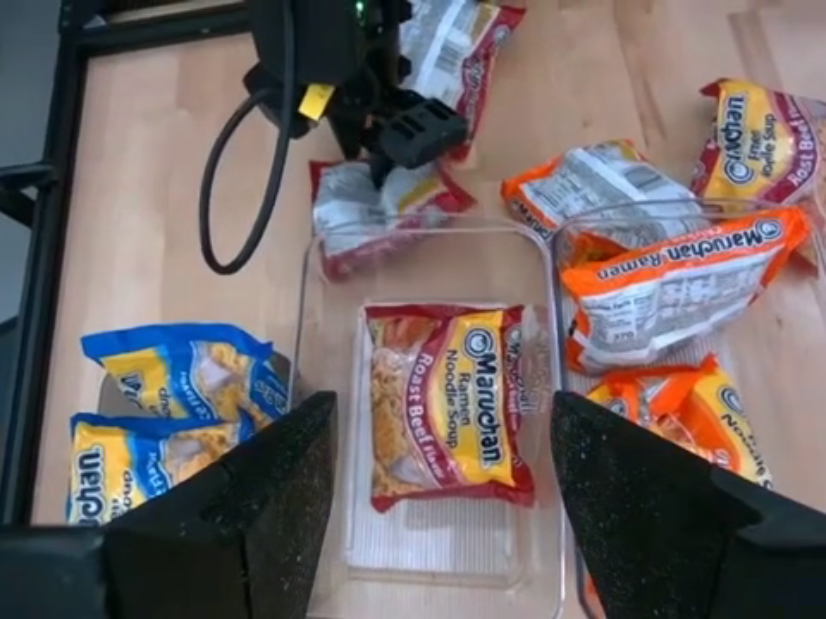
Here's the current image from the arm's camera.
[request] Measured against the red-and-silver Maruchan packet at (456, 31), does the blue packet at (191, 370) sit left or right in the frame?
[reply] left
[request] To get to the blue packet at (191, 370), what vertical direction in the photo does the red-and-silver Maruchan packet at (456, 31) need to move in?
[reply] down
[request] Would advancing the gripper 0.39 meters along its pointing direction carry the fingertips beyond the point level with the blue packet at (191, 370)?
[reply] Yes
